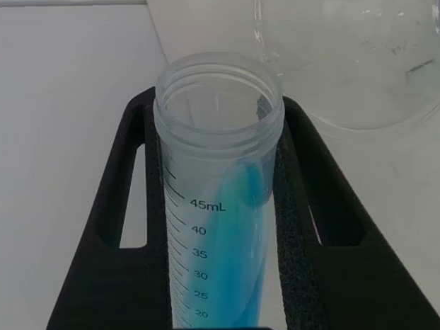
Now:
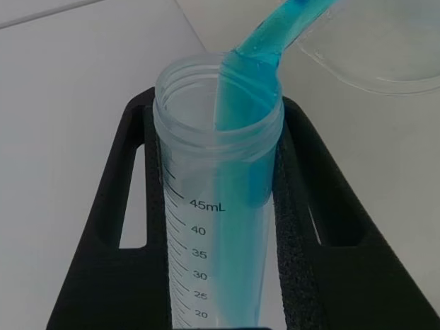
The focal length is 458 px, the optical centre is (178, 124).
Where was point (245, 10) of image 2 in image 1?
[217, 45]
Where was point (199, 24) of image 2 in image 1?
[171, 49]
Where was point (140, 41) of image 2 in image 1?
[113, 52]
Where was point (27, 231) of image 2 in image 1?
out of view
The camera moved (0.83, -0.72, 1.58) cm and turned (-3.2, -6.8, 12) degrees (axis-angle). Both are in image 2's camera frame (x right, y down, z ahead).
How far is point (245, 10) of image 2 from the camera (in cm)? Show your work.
In image 1: (217, 45)
Lens distortion: small
With the camera's turn undone = (217, 45) rotated by (3.2, 6.8, -12) degrees = (252, 5)
Disparity in x = 252 - 245 = 7 px, too small to triangulate
Estimated depth: about 34.1 cm
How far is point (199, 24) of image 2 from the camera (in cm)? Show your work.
In image 1: (171, 49)
Lens distortion: small
With the camera's turn undone = (171, 49) rotated by (3.2, 6.8, -12) degrees = (207, 20)
Disparity in x = 207 - 199 = 8 px, too small to triangulate
Estimated depth: about 40.5 cm
